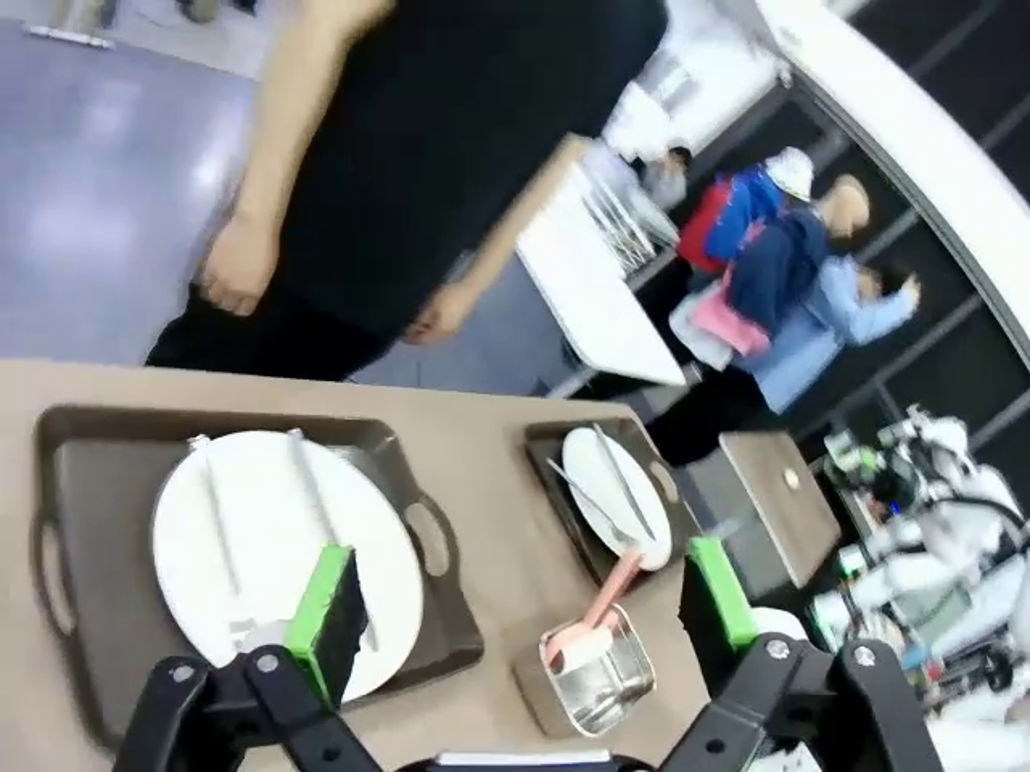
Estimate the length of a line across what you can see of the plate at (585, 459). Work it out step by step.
Real size ≈ 26.2 cm
Edge pixels: (574, 429), (660, 567)
Size in the image = sqrt((660 - 574)^2 + (567 - 429)^2) = 163 px
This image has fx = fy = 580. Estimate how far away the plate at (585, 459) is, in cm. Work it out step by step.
Depth = focal length * real size / size in the image = 580 * 26.2 / 163 = 93.2 cm
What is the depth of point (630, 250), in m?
1.935
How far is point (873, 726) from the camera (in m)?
0.071
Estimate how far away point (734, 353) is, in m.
2.110
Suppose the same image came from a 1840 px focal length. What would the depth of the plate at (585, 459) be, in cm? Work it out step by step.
Depth = focal length * real size / size in the image = 1840 * 26.2 / 163 = 295.8 cm
